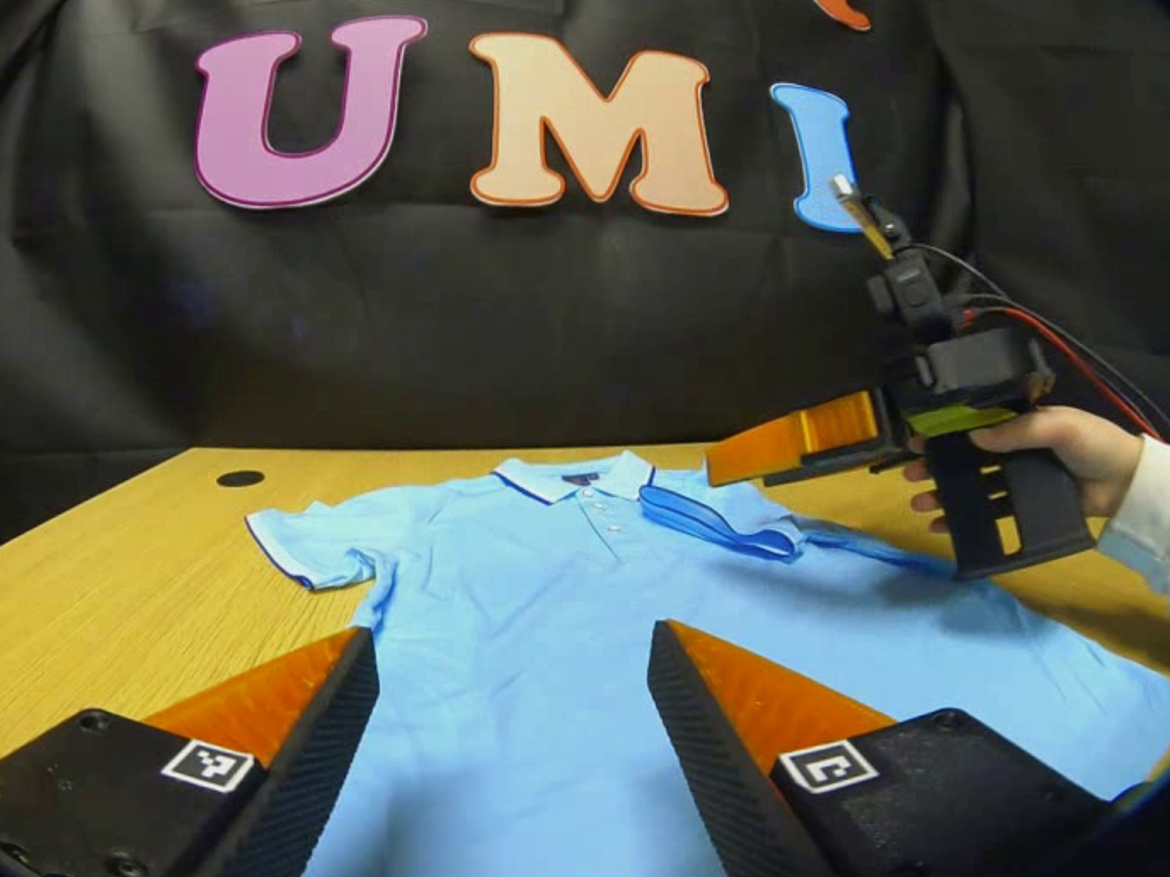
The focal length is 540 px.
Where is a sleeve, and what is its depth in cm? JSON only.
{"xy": [327, 544], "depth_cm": 36.9}
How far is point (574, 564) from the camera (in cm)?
34.8
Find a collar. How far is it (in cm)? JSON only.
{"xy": [624, 470], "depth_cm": 54.2}
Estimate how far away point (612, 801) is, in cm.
14.6
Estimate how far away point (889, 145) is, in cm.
63.0
